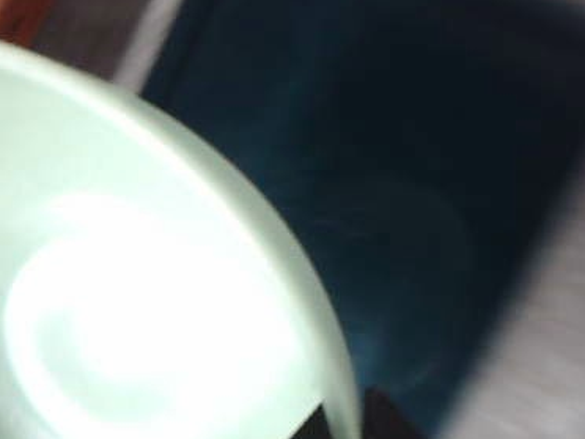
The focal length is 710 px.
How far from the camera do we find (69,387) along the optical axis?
0.547 feet

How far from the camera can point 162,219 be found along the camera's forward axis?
0.145 meters

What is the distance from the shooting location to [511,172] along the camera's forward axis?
0.781 feet

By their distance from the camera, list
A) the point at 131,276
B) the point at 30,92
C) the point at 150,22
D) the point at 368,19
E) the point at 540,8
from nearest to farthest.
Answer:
the point at 30,92 < the point at 131,276 < the point at 540,8 < the point at 368,19 < the point at 150,22

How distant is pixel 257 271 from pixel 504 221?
0.128 meters

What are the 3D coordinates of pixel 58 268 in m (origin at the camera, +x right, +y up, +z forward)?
(-0.051, -0.011, 0.161)

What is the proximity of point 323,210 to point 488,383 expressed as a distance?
0.085m

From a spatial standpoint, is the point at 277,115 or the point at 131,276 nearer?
the point at 131,276

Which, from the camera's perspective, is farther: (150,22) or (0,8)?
(150,22)

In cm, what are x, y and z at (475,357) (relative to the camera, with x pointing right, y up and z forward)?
(6.3, -4.8, 24.0)

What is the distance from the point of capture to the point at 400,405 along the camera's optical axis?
0.818 ft

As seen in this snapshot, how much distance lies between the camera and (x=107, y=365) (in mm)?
163

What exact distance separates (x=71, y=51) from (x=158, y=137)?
20.4 centimetres

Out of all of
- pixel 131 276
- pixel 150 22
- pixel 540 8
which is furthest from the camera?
pixel 150 22

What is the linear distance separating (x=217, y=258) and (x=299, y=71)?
13.4 cm

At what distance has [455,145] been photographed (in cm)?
24.4

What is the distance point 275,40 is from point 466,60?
0.069m

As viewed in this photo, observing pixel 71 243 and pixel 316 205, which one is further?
pixel 316 205

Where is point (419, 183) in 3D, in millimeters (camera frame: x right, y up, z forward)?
(44, 13, 248)

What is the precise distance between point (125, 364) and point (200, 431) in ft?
0.075

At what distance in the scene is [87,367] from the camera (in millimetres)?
165

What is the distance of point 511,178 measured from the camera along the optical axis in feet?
0.781

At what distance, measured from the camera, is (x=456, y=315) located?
0.243 meters
